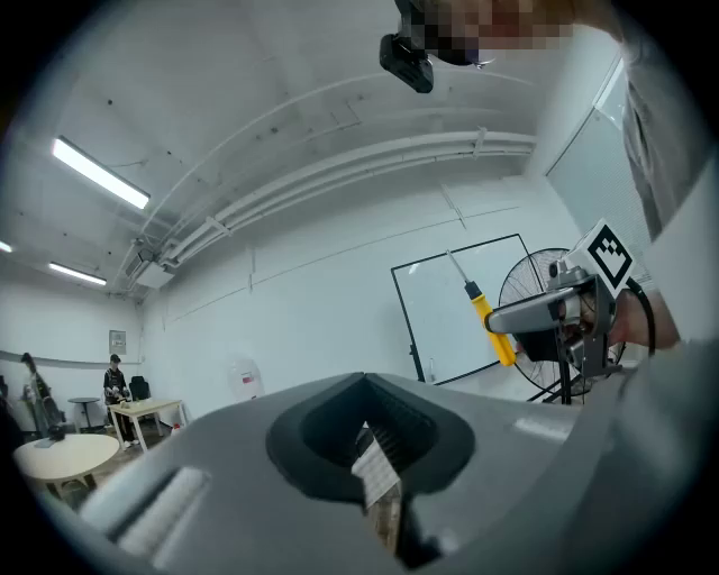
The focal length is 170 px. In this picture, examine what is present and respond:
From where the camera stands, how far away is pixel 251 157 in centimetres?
128.2

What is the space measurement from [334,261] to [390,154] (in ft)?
3.742

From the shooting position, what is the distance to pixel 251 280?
5.920 ft

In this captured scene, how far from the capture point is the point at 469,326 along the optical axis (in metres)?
1.028

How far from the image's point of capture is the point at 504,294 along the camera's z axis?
947 millimetres

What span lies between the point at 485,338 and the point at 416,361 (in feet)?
1.681

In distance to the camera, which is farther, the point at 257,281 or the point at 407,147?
the point at 257,281

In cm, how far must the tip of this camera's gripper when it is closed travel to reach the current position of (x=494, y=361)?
130.4

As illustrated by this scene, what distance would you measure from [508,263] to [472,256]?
0.314m

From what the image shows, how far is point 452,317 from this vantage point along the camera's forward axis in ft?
3.490

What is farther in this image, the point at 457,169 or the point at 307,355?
the point at 457,169

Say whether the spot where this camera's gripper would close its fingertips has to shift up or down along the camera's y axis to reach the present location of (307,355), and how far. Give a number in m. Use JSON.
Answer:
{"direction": "down", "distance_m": 0.590}

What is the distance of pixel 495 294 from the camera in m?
1.035

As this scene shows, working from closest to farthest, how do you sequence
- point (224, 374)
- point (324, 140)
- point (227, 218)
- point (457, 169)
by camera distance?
point (324, 140) < point (224, 374) < point (227, 218) < point (457, 169)

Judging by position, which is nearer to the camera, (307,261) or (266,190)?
(266,190)

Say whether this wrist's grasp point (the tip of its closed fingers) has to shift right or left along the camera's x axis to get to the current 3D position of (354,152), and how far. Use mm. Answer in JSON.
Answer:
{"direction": "left", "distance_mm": 63}

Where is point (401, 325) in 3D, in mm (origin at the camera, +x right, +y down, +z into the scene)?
(346, 324, 1401)

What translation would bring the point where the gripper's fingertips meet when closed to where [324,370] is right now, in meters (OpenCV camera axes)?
(-0.343, 0.702, 1.322)

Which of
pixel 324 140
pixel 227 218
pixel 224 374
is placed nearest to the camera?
pixel 324 140

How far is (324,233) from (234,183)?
1159 mm

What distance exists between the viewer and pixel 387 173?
1820mm

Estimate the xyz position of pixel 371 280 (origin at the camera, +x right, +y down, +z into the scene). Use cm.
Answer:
(9.4, -6.4, 153.8)

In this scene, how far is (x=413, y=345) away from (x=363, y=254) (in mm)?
948

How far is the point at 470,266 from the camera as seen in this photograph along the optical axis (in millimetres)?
1112

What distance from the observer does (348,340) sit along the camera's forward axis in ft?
4.766

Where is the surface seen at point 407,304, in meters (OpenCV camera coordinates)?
(0.318, 0.122, 1.138)

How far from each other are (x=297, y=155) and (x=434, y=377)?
7.123 ft
